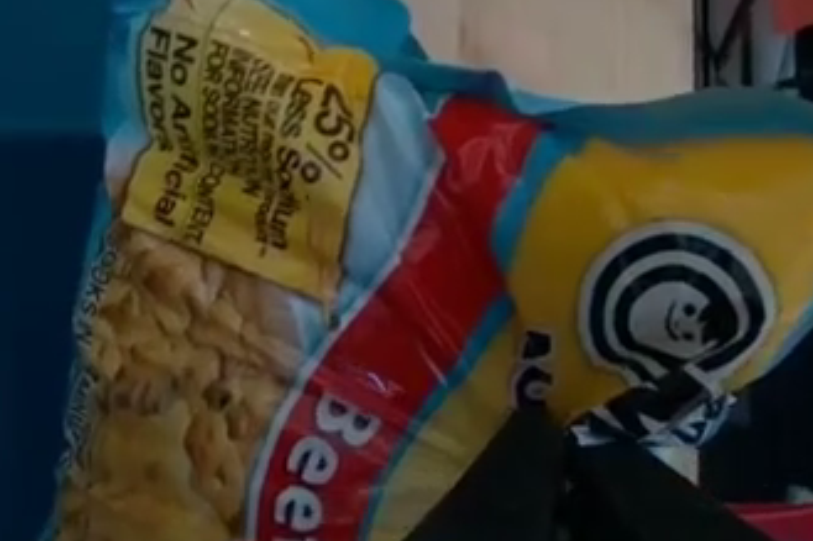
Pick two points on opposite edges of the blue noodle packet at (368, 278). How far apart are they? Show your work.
Actual span ~ 8.6 cm
Edge pixels: (91, 237), (790, 341)
Apparent span = sqrt((790 - 91)**2 + (341 - 237)**2) = 707 px
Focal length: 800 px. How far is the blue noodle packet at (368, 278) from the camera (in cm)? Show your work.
Distance from the camera = focal length * actual span / apparent span = 800 * 8.6 / 707 = 9.7 cm
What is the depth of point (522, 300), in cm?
9.2
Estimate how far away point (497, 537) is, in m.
0.068
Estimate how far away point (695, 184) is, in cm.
8.8
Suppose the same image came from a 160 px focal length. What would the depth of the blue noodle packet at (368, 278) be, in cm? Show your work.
Distance from the camera = focal length * actual span / apparent span = 160 * 8.6 / 707 = 1.9 cm
